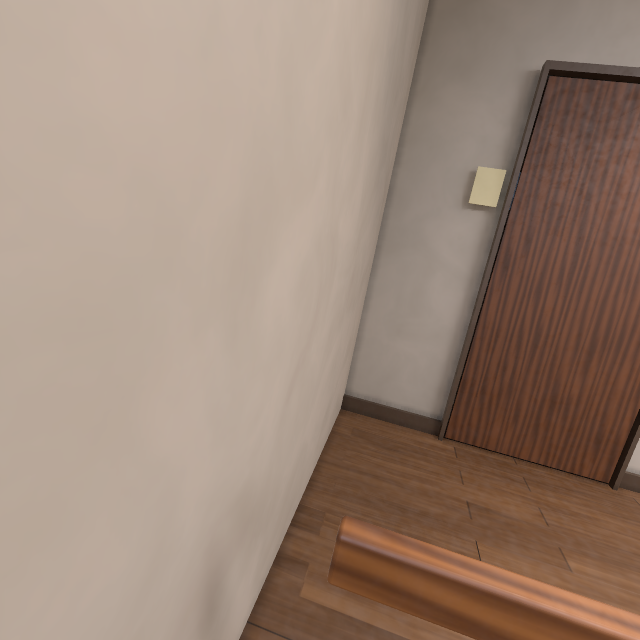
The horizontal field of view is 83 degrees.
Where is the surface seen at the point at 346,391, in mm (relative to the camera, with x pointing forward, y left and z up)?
(2509, -183, -493)

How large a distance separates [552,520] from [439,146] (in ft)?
6.733

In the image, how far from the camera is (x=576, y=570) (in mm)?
1474

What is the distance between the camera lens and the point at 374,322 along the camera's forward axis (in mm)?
2380

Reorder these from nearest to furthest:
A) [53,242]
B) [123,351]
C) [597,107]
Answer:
[53,242] < [123,351] < [597,107]

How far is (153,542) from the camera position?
0.423 meters

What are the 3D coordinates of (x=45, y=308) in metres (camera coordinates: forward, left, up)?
(0.226, 0.170, 0.007)

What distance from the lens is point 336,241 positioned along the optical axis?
105.1 cm

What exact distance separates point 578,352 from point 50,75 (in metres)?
2.495

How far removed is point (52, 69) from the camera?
198 mm

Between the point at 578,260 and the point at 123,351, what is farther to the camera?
the point at 578,260

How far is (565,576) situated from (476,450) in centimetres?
87.2

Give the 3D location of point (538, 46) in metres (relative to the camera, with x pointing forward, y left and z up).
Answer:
(1.919, -1.154, 1.444)

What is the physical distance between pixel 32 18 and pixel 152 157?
0.104 metres

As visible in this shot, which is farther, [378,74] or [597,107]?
[597,107]

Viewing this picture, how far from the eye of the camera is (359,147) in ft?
3.487

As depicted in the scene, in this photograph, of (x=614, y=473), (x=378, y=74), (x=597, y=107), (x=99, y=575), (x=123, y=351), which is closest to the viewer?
(x=123, y=351)

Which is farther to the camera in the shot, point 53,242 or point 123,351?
point 123,351

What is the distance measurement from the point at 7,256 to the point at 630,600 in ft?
6.895

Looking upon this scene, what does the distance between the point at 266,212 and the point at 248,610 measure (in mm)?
1120

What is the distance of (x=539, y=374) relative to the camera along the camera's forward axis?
2.139 meters

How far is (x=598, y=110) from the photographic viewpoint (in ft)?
6.084

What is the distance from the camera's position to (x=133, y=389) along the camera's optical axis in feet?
1.067
